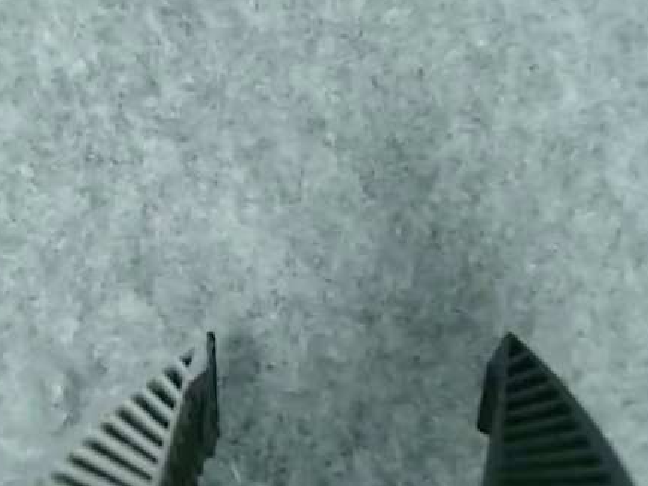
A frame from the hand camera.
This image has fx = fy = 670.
the spot at [286, 434]/the spot at [641, 386] farther from lens ... The spot at [641, 386].
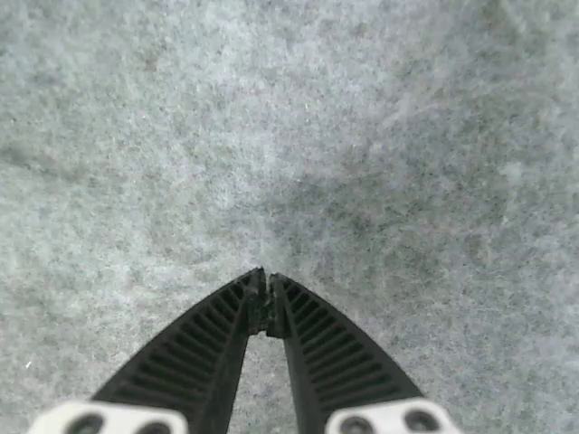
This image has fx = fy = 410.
the spot at [302, 287]/the spot at [463, 297] farther from lens ... The spot at [463, 297].
